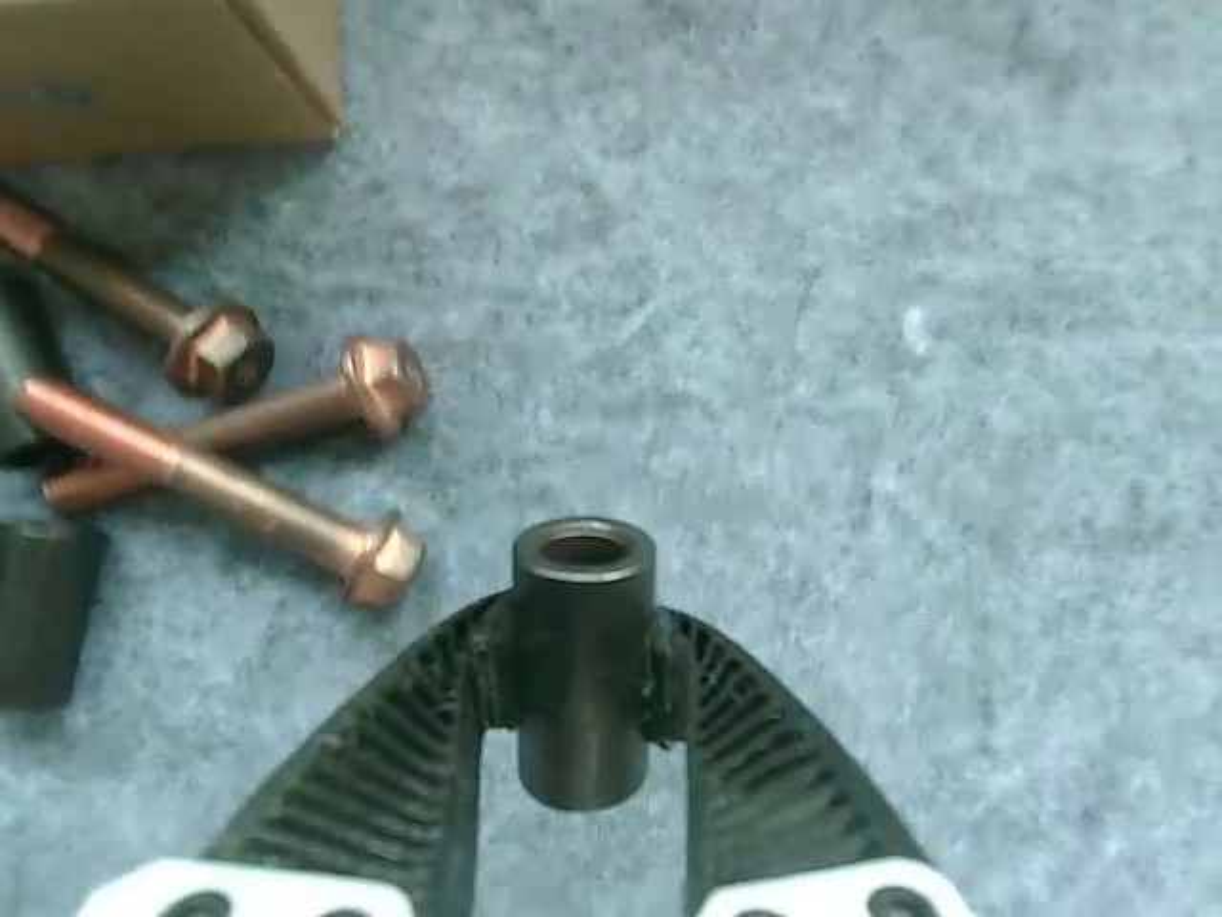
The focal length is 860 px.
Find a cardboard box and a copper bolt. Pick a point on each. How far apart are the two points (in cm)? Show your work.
Cardboard box: at (104, 77), depth ~ 14.4 cm
Copper bolt: at (375, 558), depth ~ 15.2 cm
Offset across the image ~ 9.2 cm
Depth offset = 15.2 - 14.4 = 0.8 cm
Total distance = sqrt(offset across the image**2 + depth offset**2) = sqrt(9.2**2 + 0.8**2) = 9.2 cm
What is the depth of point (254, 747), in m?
0.164
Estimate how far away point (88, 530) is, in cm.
16.0
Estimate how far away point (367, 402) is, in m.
0.155
